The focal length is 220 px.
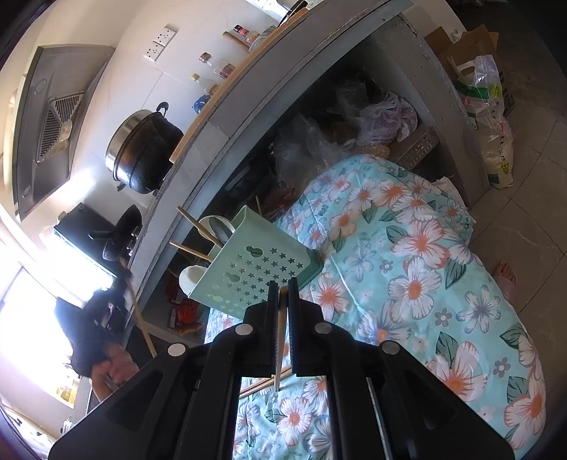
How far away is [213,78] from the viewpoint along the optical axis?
0.72 m

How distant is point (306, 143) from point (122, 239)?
811 mm

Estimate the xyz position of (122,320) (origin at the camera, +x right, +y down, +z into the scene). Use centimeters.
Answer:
(-26.3, 14.4, 27.2)

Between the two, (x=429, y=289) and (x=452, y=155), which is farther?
(x=452, y=155)

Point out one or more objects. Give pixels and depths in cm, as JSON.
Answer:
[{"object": "flowered cloth", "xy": [408, 283], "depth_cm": 20.4}, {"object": "pale green utensil holder", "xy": [255, 272], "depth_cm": 32.4}, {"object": "concrete counter", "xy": [284, 71], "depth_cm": 30.6}]

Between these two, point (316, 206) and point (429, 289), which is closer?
point (429, 289)

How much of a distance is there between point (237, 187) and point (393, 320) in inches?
30.94

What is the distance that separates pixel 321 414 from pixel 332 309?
136mm

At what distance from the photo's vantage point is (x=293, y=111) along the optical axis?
0.60 meters

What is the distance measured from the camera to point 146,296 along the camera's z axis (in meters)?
0.72

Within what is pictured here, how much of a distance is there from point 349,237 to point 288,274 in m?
0.11

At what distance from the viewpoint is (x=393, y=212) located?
10.87 inches

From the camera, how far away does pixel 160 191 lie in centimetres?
42.9

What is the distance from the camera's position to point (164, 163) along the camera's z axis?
1.984ft

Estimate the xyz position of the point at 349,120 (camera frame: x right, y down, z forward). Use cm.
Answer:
(21.2, -34.7, 58.1)

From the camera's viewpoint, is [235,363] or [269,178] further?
[269,178]

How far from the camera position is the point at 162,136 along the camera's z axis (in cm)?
56.8

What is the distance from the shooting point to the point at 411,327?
0.17 metres
